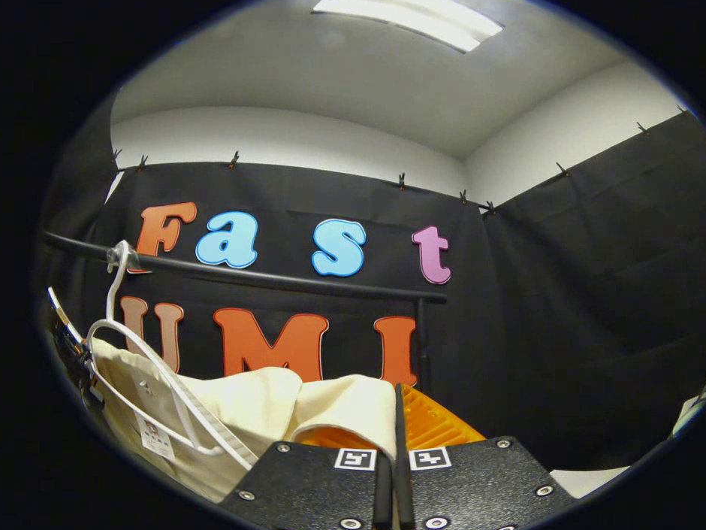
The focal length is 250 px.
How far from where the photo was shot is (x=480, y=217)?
1199 mm

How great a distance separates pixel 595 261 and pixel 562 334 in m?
0.393

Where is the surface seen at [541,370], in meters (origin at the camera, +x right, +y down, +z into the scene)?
(0.813, 0.531, 0.716)

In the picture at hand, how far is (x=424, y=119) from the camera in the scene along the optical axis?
5.949ft

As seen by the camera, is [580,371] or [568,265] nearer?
[580,371]

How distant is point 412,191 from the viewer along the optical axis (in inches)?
44.84

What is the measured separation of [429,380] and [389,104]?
2350 millimetres

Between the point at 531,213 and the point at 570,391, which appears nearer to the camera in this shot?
the point at 570,391

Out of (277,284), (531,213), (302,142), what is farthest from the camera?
(302,142)

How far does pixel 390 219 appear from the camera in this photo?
100.2 cm

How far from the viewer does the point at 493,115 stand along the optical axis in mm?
1500

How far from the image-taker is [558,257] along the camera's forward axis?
2.643 ft

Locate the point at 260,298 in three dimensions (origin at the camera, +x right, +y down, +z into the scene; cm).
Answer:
(-31.6, 12.5, 76.3)

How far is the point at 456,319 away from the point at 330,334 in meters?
0.503

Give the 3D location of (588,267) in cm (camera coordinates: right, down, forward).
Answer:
(98.2, -0.1, 64.7)

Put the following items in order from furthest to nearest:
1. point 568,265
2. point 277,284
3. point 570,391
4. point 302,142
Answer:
point 302,142
point 568,265
point 570,391
point 277,284

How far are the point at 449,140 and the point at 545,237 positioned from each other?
1.720 metres

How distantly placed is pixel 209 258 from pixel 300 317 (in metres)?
0.403

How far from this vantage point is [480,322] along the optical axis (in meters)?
0.901

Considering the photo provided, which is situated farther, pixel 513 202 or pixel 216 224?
pixel 513 202

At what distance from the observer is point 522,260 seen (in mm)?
998

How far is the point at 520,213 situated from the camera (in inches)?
41.68

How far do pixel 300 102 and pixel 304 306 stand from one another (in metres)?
2.200
